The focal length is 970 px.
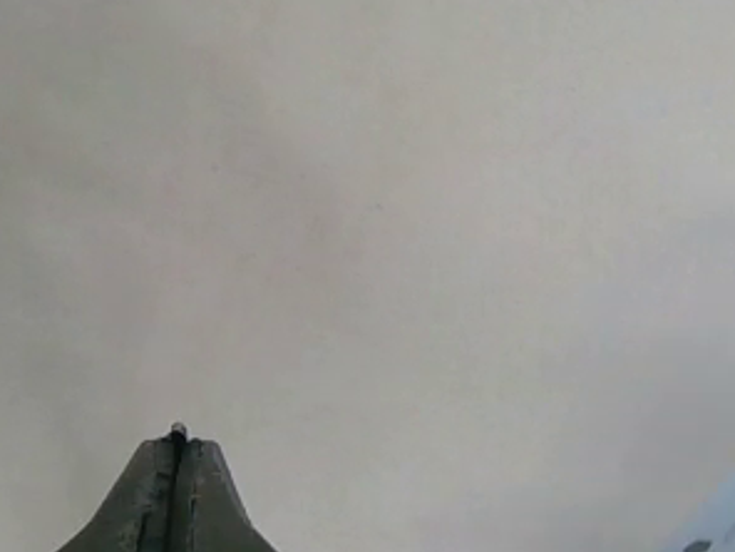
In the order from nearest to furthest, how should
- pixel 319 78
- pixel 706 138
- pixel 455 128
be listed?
pixel 319 78 < pixel 455 128 < pixel 706 138

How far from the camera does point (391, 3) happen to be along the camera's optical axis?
0.610ft

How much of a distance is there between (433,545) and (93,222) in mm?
154

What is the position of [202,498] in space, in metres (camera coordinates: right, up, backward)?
(-0.020, -0.026, -0.113)

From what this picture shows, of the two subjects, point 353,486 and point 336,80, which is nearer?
point 336,80

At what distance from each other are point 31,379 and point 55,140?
0.170ft

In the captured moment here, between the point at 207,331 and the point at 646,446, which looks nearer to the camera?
the point at 207,331

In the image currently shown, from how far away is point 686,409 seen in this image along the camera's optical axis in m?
0.31

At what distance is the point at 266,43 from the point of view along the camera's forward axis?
0.583 ft

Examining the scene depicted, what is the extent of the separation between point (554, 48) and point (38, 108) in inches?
4.28

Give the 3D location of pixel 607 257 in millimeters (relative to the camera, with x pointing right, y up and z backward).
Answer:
(59, 5, -254)

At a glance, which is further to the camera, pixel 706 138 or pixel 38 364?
pixel 706 138

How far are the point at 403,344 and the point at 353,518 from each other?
0.06m

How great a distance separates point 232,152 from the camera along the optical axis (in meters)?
0.18

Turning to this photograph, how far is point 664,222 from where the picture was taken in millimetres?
258

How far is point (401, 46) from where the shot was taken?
0.630 ft

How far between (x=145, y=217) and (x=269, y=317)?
0.131 ft

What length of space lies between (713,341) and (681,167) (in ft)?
0.23

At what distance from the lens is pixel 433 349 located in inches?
9.47

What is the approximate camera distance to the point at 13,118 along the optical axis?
0.16 metres

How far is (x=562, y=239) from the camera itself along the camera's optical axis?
9.56 inches

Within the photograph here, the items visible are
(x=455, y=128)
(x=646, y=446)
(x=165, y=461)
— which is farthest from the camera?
(x=646, y=446)

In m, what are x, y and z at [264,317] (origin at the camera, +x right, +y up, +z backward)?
(-0.023, -0.009, -0.210)
